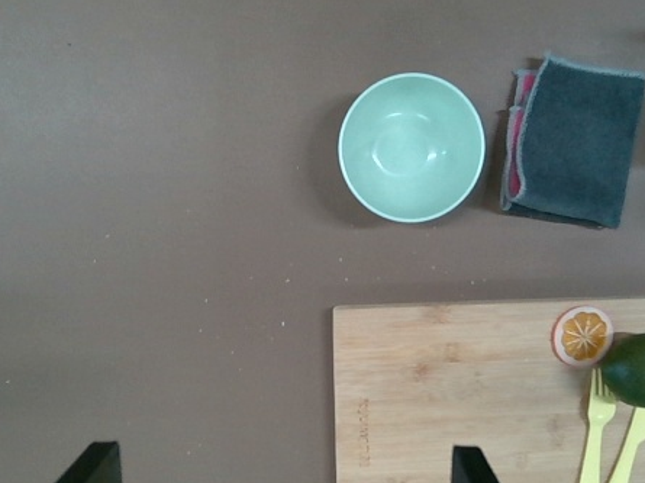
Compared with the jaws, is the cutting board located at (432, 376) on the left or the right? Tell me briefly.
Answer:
That's right.
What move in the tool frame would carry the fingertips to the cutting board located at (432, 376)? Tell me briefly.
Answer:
Move 11.1 cm right, 9.5 cm down and 35.0 cm forward.
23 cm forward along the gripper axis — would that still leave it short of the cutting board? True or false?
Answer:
True
